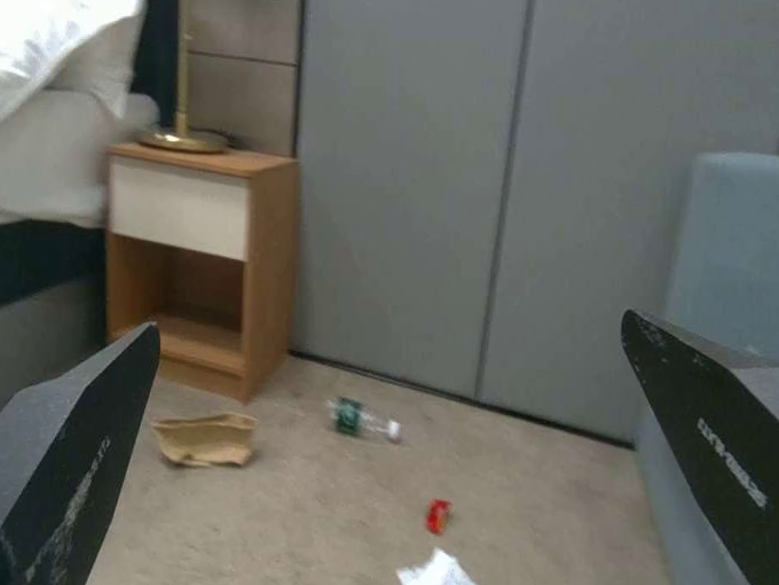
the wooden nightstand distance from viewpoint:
4 ft
